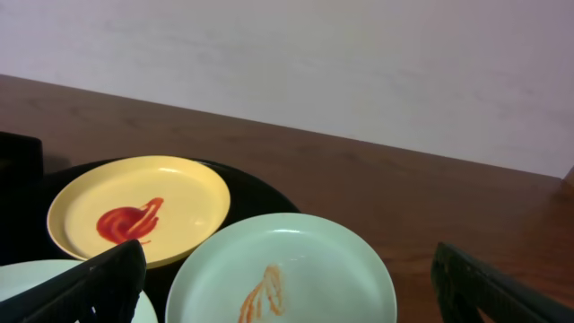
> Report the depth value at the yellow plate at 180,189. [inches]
14.5
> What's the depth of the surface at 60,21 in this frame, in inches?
22.4
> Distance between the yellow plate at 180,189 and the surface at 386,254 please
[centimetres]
26.2
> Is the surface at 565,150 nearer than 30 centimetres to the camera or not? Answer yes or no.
no
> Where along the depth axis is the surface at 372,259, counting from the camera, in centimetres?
27.6
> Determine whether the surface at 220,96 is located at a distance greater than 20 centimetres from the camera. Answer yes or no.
yes
